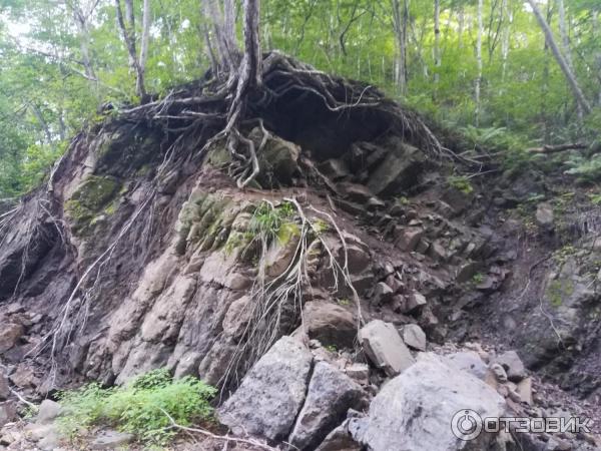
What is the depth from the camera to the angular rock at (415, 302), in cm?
538.3
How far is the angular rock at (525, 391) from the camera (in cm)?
439.1
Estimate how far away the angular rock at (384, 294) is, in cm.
529.3
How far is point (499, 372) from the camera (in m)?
4.512
